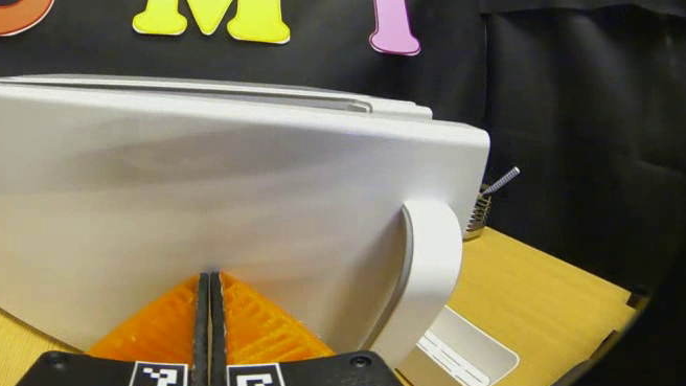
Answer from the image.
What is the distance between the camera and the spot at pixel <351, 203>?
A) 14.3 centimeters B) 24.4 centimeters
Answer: A
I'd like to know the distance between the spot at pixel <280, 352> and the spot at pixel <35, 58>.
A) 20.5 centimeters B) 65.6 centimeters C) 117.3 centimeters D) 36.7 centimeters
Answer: B
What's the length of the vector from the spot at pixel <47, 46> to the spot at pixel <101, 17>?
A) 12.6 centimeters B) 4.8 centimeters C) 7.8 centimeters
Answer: A
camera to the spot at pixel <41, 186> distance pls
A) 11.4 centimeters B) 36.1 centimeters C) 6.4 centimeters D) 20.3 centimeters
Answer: A
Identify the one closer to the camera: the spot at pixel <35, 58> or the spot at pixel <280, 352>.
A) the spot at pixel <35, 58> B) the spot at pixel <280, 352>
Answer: B
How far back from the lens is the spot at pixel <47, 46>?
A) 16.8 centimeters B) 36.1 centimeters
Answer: B
